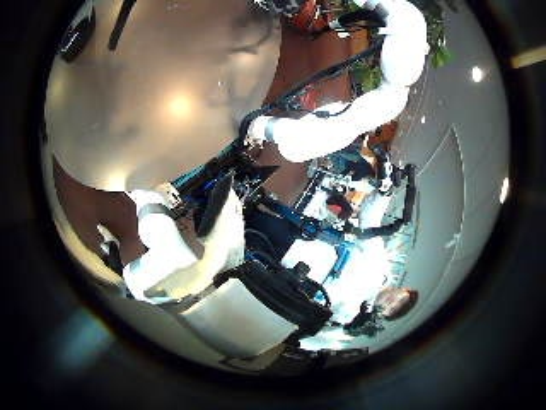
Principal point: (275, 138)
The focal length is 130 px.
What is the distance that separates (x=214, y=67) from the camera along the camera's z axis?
0.30 meters

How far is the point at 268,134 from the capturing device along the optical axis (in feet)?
1.45

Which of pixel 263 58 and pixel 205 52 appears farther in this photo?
pixel 263 58

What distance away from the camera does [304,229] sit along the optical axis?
620 mm

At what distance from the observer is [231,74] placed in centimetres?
34.9

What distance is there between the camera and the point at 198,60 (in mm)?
266

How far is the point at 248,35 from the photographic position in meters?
0.35

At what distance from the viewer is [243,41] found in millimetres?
344

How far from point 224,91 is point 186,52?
5.94 inches

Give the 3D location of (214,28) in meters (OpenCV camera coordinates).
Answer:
(-0.169, -0.305, 0.262)

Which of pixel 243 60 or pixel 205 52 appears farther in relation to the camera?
pixel 243 60

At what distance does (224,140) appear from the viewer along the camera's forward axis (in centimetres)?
38.6

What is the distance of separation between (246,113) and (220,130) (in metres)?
0.11

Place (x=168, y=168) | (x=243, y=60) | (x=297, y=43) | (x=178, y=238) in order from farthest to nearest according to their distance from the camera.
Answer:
(x=297, y=43)
(x=243, y=60)
(x=168, y=168)
(x=178, y=238)

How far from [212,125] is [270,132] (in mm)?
187

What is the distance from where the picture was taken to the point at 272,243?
56.2 centimetres

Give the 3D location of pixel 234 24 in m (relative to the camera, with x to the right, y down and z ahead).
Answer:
(-0.125, -0.350, 0.302)

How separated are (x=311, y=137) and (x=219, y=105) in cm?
27.0

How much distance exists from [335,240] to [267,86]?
0.75 m

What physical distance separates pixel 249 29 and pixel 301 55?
1.86 m

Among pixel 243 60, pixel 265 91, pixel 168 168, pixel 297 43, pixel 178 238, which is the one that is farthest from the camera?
pixel 297 43

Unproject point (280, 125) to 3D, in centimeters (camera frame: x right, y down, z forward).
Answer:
(1.8, -4.2, 41.4)

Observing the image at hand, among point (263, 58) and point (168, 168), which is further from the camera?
point (263, 58)
